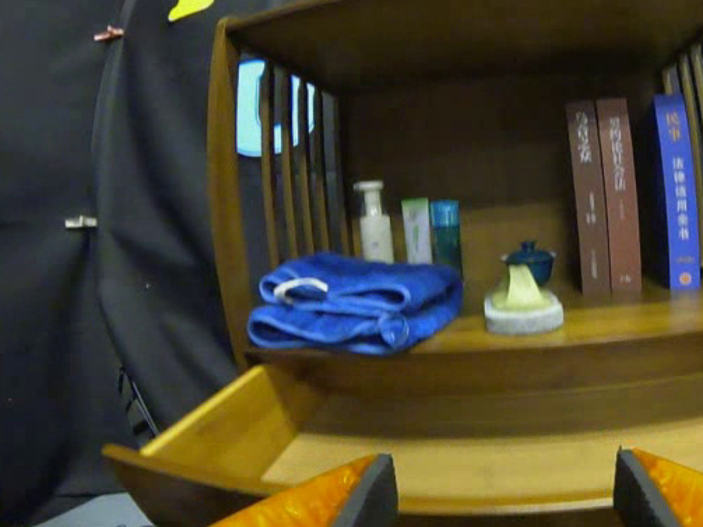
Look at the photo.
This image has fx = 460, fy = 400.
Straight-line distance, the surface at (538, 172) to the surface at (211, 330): 105cm.
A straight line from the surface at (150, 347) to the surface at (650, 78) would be 154cm long.
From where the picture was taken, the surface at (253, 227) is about 113cm away.
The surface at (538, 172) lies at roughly 65cm from the camera.
